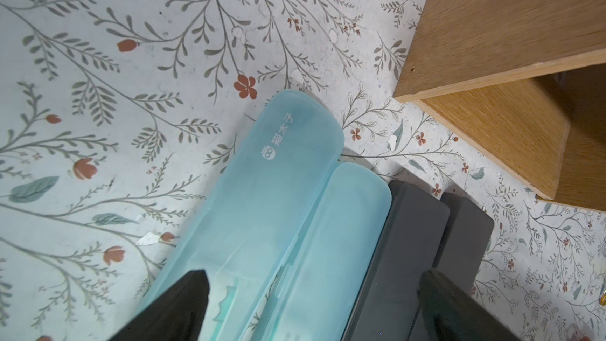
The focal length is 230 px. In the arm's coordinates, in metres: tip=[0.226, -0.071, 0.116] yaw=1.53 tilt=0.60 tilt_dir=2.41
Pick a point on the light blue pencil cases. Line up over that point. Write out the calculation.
Light blue pencil cases: at (276, 217)
Spot straight below the gripper: (268, 212)
Error right in the picture ≈ 0.007 m
Error up in the picture ≈ -0.006 m
Picture right, in the arm's axes = (cos(yaw), sin(yaw)) = (cos(1.53), sin(1.53)) = (0.041, 0.999)
Picture up, in the arm's axes = (-sin(yaw), cos(yaw)) = (-0.999, 0.041)
Move = error right × picture right + error up × picture up = 0.007 × (0.041, 0.999) + (-0.006) × (-0.999, 0.041) = (0.006, 0.007) m
Goal = tip + move = (0.226, -0.071) + (0.006, 0.007) = (0.232, -0.064) m
Distance to move = √(0.006² + 0.007²) = 0.009 m
Already lined up (within 0.02 m)? 0.009 < 0.02, so yes
